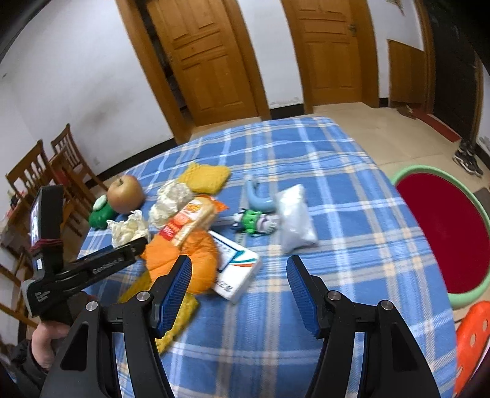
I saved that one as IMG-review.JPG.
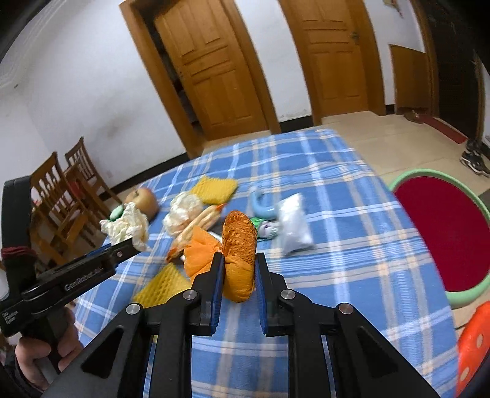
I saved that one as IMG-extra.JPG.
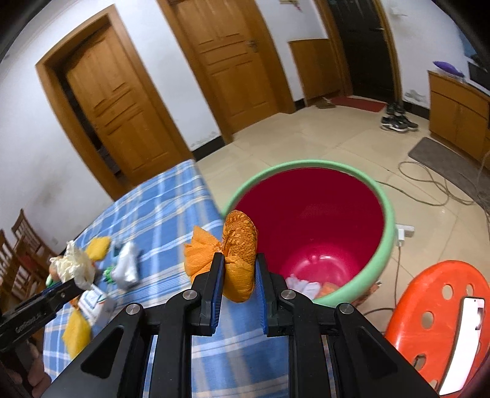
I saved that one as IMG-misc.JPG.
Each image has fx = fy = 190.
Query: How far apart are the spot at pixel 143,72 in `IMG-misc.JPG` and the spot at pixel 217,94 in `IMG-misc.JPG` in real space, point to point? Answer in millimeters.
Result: 841
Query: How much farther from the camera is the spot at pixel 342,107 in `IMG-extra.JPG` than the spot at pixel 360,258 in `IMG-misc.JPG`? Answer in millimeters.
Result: 1384
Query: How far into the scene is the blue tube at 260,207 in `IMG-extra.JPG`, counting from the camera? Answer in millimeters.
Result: 241
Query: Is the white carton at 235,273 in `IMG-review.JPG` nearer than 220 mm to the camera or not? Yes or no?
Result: yes
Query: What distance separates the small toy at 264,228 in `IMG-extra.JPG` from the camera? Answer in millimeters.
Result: 214
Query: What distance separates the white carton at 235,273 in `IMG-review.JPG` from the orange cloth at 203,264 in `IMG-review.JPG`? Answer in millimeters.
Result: 30
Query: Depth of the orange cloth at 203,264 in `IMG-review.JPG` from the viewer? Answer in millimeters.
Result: 147
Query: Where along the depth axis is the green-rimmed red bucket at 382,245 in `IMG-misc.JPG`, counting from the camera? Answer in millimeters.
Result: 139
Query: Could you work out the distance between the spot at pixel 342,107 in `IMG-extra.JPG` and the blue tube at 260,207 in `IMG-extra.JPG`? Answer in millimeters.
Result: 2186
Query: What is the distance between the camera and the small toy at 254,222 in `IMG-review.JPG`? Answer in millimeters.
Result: 196
